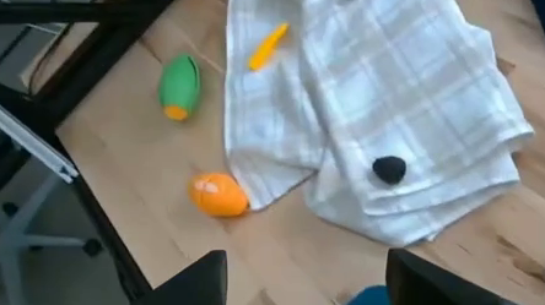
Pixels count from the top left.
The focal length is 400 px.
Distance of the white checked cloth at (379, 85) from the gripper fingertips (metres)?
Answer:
0.314
